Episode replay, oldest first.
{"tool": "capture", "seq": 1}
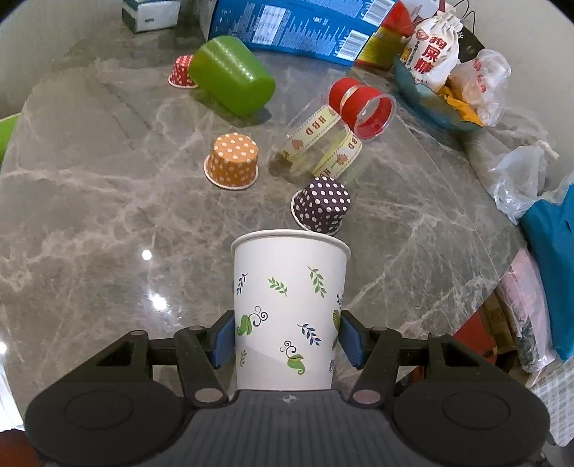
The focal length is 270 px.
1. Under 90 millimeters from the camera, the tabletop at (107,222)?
no
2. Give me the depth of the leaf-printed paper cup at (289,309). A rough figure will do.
118 millimeters
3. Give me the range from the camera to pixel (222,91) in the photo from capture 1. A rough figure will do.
235 millimeters
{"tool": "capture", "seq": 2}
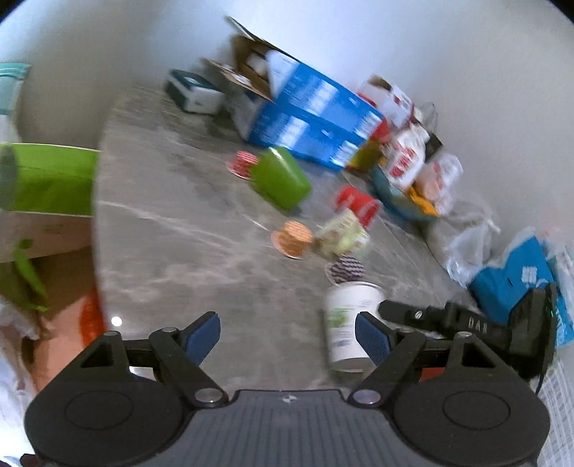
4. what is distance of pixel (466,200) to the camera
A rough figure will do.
707 millimeters
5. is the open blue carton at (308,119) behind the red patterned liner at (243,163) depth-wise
yes
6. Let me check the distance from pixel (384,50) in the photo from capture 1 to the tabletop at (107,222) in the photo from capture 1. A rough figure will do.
646 millimeters
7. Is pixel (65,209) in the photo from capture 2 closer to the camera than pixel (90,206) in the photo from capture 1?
no
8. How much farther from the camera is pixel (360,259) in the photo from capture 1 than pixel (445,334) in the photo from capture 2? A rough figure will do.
58 millimeters
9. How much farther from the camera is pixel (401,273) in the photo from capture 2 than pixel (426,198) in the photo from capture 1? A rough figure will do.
171 millimeters
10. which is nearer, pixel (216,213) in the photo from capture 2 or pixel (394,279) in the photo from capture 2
pixel (216,213) in the photo from capture 2
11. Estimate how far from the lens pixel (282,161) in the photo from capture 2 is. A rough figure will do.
391 millimeters
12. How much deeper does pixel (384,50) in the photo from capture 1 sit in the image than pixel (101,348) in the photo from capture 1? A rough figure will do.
321 millimeters
